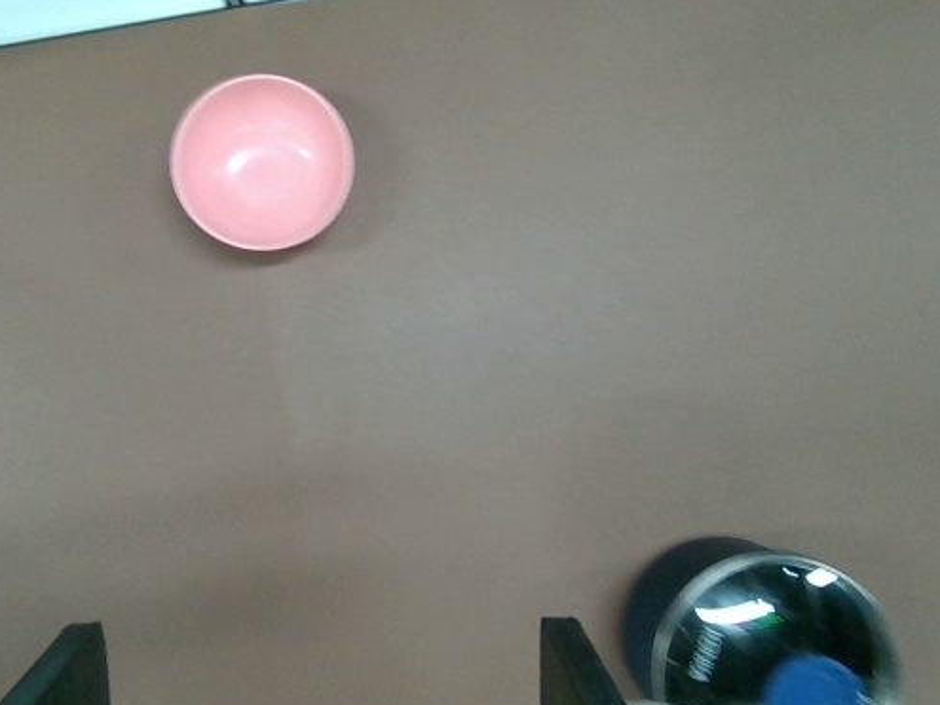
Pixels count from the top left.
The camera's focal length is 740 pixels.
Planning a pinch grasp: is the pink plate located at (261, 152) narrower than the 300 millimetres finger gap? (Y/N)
Y
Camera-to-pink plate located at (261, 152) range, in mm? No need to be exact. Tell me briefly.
Roughly 581 millimetres from the viewpoint.
